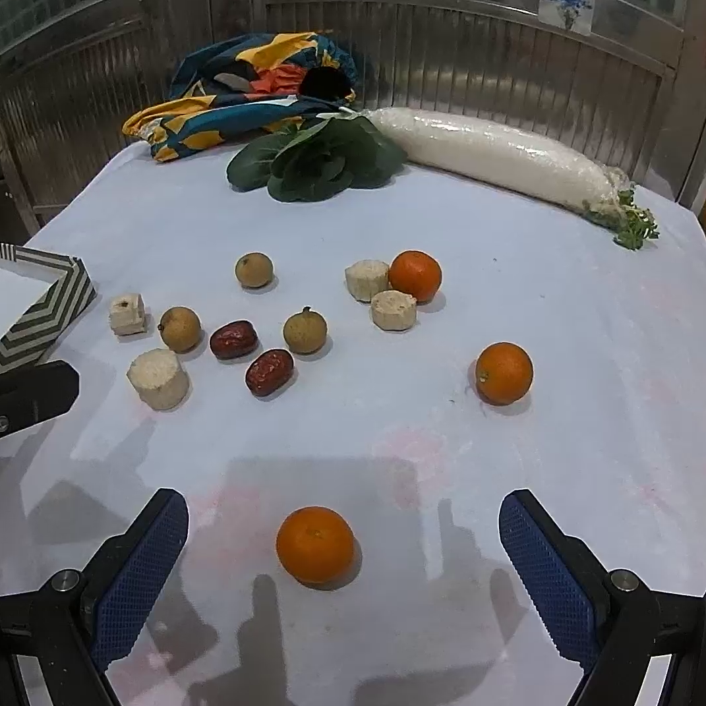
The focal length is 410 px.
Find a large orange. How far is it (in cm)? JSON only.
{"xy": [416, 273], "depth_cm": 24.0}
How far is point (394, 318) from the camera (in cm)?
23.7
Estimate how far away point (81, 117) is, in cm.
62.7
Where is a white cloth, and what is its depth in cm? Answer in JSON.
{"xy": [426, 666], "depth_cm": 13.6}
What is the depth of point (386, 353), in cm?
23.6
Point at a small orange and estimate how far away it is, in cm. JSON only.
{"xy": [313, 544], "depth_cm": 14.7}
